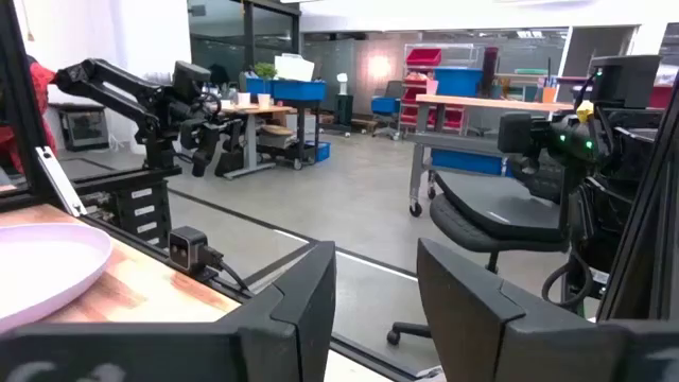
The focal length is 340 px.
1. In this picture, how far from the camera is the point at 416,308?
158.2 centimetres.
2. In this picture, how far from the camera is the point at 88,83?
65.9 centimetres.
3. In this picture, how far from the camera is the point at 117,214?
69.7 centimetres.
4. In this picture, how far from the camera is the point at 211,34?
427.8 centimetres.
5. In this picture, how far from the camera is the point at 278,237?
220.0 centimetres.
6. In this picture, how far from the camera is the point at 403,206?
280.6 centimetres.
